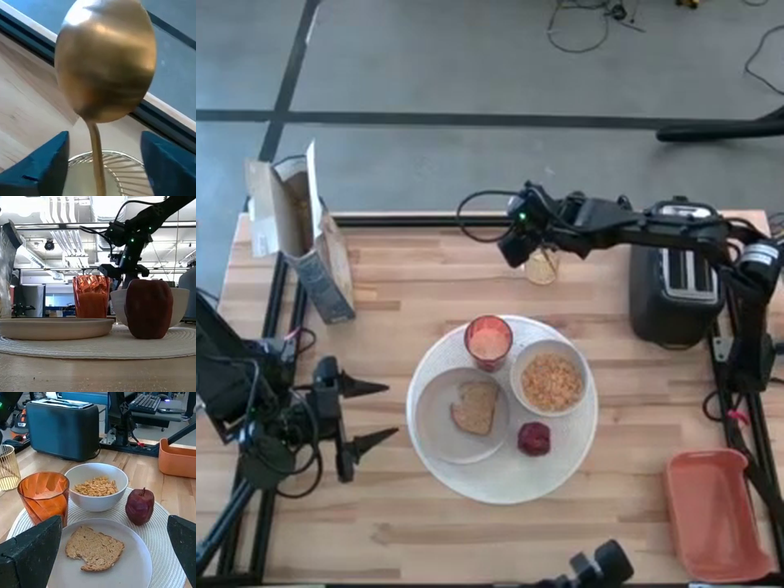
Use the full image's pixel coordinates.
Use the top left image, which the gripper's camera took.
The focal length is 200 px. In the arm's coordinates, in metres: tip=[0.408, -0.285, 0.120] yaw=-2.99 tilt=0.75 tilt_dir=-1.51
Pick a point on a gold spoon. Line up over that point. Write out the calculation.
Gold spoon: at (104, 61)
Where the gripper would land: (92, 166)
Gap right in the picture ≈ -0.008 m (measured parallel to the ground, though from here the point appears right of the landing spot)
Gap up in the picture ≈ 0.026 m
Picture right, in the arm's axes = (cos(yaw), sin(yaw)) = (cos(-2.99), sin(-2.99)) = (-0.989, -0.151)
Picture up, in the arm's axes = (-sin(yaw), cos(yaw)) = (0.151, -0.989)
Move = gap right × picture right + gap up × picture up = -0.008 × (-0.989, -0.151) + 0.026 × (0.151, -0.989) = (0.012, -0.025) m
Goal = tip + move = (0.408, -0.285) + (0.012, -0.025) = (0.420, -0.310) m
Length of the move = √(0.012² + (-0.025)²) = 0.028 m
Lined up before moving (within 0.02 m)? 0.028 ≥ 0.02, so no
